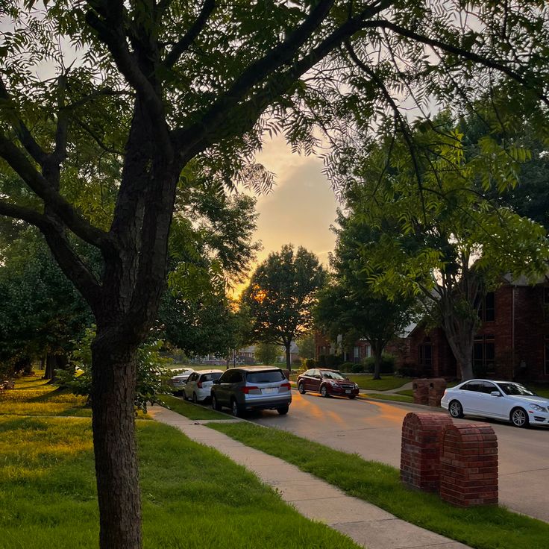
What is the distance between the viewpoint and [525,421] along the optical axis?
1703 centimetres

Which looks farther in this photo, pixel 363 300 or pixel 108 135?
pixel 363 300

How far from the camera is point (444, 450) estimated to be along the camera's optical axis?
7.51 meters

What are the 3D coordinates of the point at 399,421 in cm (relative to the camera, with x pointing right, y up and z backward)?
(390, -457, -1816)

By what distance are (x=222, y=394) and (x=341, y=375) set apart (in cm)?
1022

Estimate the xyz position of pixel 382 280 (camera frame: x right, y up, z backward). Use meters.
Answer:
(0.99, -0.05, -5.35)

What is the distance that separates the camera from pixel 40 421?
45.4 ft

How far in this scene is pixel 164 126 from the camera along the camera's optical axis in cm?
360

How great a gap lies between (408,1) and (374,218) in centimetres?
189

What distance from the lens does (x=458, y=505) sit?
281 inches

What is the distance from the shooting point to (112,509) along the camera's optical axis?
3508mm

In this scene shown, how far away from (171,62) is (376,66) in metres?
1.99

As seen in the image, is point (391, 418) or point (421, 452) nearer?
point (421, 452)

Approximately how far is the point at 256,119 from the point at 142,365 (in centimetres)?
1001

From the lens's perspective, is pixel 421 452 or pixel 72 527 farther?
pixel 421 452

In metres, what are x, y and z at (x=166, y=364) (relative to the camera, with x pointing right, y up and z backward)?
(-2.66, -2.21, -14.34)

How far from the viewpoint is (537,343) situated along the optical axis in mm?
33469

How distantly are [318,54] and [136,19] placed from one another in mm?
1297

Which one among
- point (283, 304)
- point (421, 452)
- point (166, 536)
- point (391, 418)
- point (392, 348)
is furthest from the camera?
point (283, 304)

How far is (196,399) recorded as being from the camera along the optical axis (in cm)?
2489

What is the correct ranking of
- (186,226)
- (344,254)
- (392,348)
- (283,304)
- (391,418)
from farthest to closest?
(283,304)
(392,348)
(344,254)
(391,418)
(186,226)

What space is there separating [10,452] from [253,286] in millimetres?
56058

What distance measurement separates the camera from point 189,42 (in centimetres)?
466
